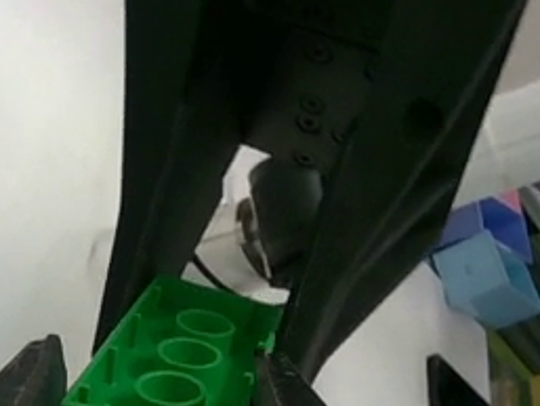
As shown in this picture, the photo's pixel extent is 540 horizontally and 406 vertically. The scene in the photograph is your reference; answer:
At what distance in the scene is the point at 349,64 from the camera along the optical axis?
7.77 inches

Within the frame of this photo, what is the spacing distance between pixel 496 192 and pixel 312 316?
36.5 centimetres

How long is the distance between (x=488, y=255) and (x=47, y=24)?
0.640 m

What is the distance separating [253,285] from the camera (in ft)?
1.890

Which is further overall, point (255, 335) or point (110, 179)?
point (110, 179)

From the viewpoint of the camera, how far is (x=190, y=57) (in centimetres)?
17.5

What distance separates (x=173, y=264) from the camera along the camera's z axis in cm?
20.7

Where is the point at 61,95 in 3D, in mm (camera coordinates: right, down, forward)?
(-153, -78, 598)

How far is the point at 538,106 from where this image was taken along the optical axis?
1.620 ft

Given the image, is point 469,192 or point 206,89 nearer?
point 206,89

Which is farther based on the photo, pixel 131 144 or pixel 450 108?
pixel 131 144

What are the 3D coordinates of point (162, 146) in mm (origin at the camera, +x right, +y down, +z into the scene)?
(-24, -12, 181)

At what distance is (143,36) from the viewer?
0.176m

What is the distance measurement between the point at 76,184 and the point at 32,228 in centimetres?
6.2

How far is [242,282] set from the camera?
0.576 m

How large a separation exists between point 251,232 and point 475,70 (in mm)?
410

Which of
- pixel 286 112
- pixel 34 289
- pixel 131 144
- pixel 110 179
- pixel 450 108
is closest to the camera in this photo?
pixel 450 108

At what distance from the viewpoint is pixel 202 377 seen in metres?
0.151

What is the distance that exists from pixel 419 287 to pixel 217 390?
2.859 feet

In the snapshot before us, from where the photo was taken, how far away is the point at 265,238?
1.759 ft

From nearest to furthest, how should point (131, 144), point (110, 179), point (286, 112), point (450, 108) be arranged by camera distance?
point (450, 108) < point (131, 144) < point (286, 112) < point (110, 179)

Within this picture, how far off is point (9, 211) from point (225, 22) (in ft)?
1.189

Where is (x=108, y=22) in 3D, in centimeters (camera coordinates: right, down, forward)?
(-13.4, -14.8, 68.1)
